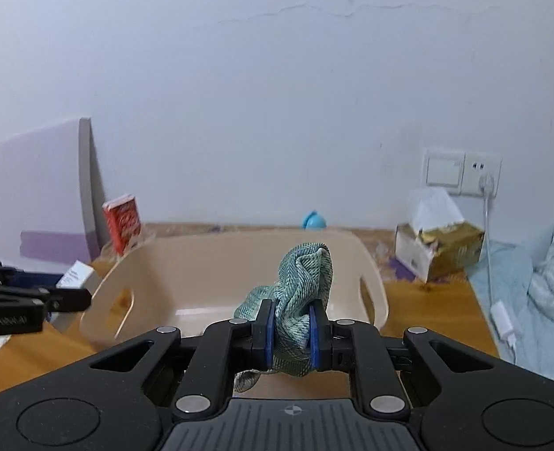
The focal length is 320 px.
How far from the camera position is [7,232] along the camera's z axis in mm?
867

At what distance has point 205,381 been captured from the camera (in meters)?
0.07

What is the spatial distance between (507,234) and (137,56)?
946mm

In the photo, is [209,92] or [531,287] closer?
[531,287]

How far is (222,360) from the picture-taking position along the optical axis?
0.07 meters

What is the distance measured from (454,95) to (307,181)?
1.164 ft

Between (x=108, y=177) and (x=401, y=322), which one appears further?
(x=108, y=177)

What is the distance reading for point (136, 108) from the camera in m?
0.70

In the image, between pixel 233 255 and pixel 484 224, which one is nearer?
pixel 233 255

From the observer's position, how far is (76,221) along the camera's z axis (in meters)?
0.76

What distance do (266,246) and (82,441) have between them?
1.296ft

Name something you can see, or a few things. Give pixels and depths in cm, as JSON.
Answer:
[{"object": "bin", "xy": [163, 270], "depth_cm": 44.7}, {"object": "white box", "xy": [74, 274], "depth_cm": 22.8}, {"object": "green checked scrunchie", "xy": [303, 279], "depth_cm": 13.1}]

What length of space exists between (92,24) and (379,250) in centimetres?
87.4

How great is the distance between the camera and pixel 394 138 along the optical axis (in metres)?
0.61

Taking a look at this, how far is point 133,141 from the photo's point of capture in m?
0.74

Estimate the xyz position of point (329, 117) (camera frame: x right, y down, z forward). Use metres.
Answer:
(0.101, -0.212, 0.623)

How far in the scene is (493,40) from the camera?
0.47 meters

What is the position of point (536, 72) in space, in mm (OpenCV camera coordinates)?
(530, -322, 467)
